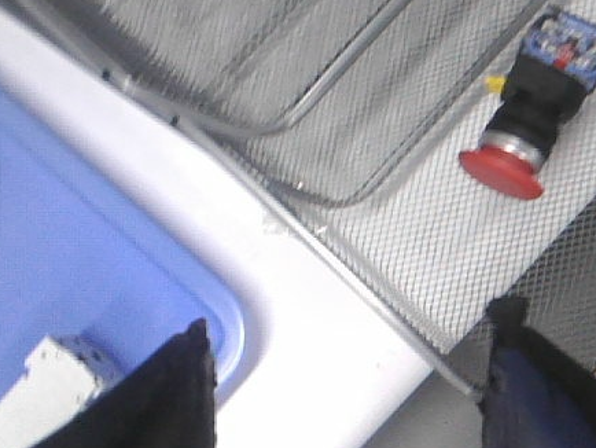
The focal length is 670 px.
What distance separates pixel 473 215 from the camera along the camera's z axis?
39.1cm

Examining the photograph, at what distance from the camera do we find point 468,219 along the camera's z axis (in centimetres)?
39.2

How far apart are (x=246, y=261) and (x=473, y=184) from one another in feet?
0.476

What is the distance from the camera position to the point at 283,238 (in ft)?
1.360

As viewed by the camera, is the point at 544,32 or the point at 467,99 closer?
the point at 544,32

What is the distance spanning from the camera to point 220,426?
1.335 feet

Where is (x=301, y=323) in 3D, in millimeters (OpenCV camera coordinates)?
(2, 60, 405)

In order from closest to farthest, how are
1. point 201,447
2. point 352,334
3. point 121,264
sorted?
point 201,447 → point 352,334 → point 121,264

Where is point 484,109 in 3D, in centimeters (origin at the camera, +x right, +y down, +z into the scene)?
(11.1, -6.9, 39.6)

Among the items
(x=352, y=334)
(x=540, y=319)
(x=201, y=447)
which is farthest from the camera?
(x=352, y=334)

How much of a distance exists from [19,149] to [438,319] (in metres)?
0.288

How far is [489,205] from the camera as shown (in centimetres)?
39.0

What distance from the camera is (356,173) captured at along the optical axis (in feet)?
1.301

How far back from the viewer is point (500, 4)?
1.311 feet

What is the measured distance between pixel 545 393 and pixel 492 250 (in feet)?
1.013

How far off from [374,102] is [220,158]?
151mm

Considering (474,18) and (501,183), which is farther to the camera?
(474,18)

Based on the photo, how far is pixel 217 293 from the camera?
0.386 meters

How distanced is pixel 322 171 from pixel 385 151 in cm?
4.2

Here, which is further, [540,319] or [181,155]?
[181,155]

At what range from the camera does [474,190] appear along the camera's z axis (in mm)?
393

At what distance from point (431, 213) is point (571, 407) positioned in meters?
0.321

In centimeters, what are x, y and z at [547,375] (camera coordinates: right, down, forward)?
(3.4, 2.0, 8.9)
